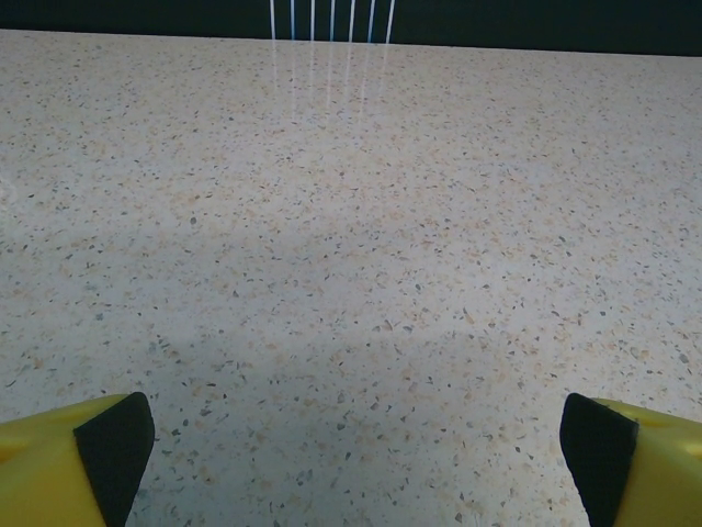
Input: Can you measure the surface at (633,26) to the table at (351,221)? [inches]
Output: I get 16.2 in.
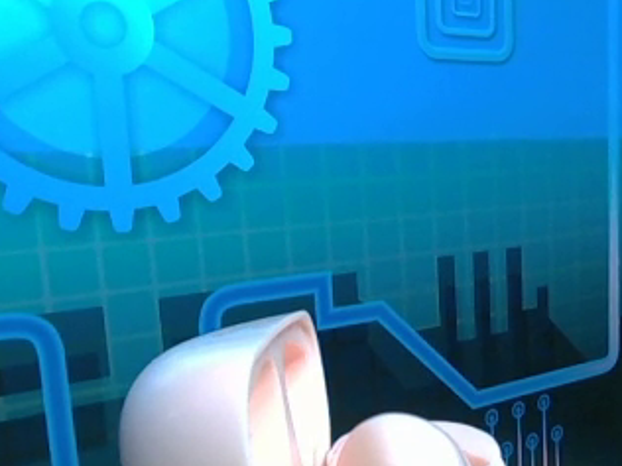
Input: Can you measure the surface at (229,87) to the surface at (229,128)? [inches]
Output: I get 1.2 in.
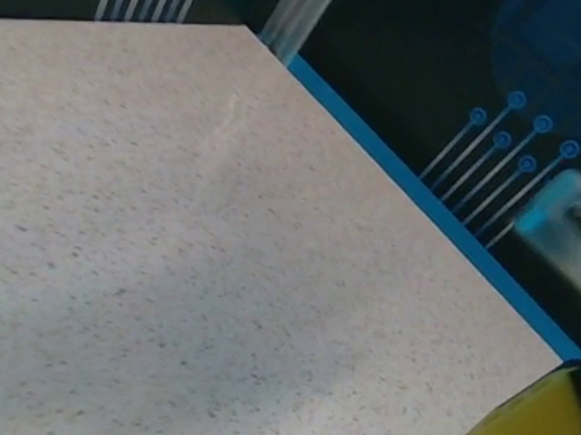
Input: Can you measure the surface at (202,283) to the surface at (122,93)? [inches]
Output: I get 8.2 in.
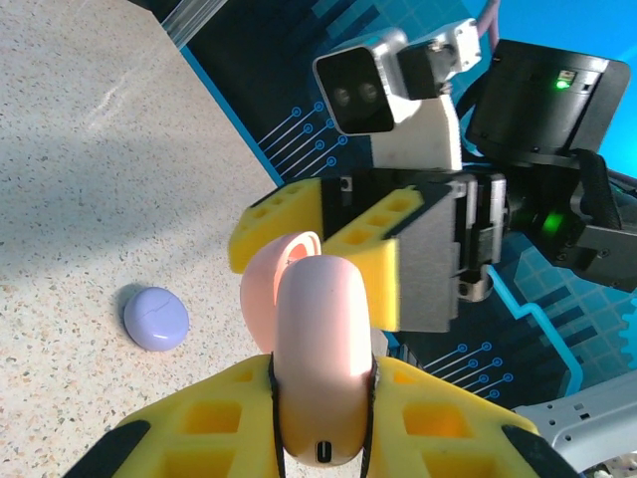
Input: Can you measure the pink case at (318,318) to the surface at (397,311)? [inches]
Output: I get 2.8 in.
